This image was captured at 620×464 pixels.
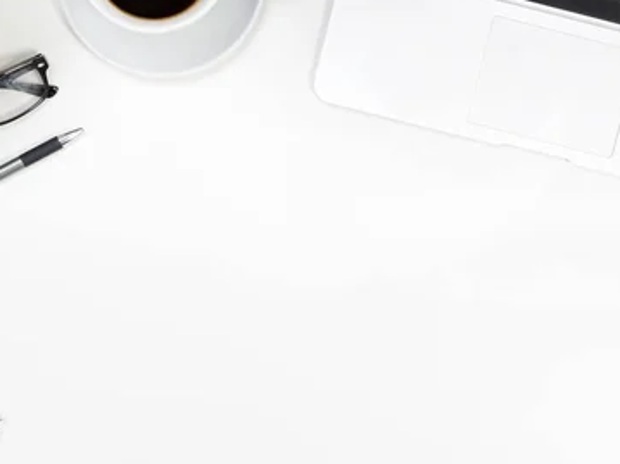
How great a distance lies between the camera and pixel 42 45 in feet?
3.07

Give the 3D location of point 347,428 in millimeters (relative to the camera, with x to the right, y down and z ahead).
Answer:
(37, 189, 979)

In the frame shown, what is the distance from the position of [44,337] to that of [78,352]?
4 cm

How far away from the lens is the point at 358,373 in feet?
3.20

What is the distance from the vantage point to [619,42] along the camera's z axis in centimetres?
92

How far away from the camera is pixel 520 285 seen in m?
0.97

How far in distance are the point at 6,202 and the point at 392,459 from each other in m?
0.44

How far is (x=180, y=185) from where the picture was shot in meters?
0.95

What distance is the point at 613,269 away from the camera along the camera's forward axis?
3.20 ft

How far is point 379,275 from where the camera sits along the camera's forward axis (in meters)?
0.97

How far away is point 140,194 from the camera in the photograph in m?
0.95

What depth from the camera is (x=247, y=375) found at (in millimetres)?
968

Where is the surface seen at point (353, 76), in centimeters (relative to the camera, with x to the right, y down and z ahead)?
(4, -14, 92)

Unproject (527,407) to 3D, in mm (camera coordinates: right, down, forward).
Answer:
(209, 169, 984)

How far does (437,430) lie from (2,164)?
18.9 inches

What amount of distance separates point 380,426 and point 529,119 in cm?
32

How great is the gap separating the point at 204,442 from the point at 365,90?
1.20 feet

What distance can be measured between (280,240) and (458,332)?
0.19 m
